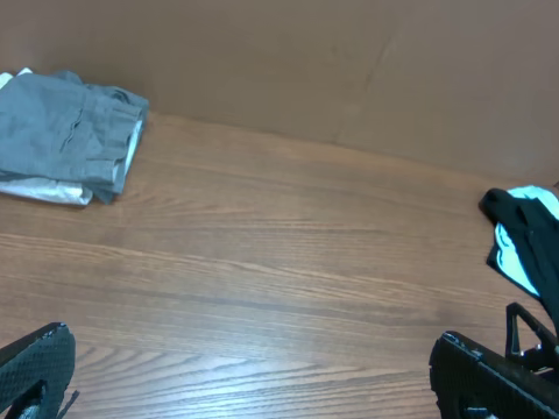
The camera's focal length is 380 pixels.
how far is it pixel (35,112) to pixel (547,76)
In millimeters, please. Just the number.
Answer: 1028
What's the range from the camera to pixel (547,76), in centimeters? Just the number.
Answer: 83.4
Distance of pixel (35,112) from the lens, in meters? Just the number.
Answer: 0.644
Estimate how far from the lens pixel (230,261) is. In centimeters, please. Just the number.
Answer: 64.2
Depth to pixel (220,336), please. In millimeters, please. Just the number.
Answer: 553
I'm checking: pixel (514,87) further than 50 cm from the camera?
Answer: yes
